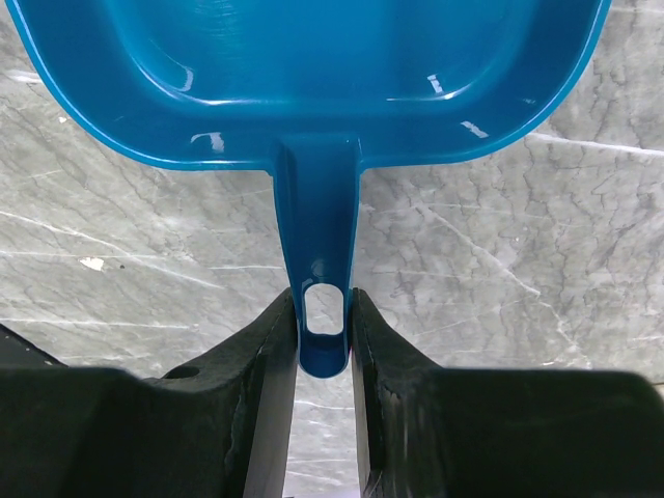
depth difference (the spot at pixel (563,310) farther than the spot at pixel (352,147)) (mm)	119
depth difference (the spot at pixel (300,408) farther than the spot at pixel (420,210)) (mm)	132
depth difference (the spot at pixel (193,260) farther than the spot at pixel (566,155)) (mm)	31
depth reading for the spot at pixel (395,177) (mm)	148
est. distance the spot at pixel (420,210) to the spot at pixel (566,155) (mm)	55
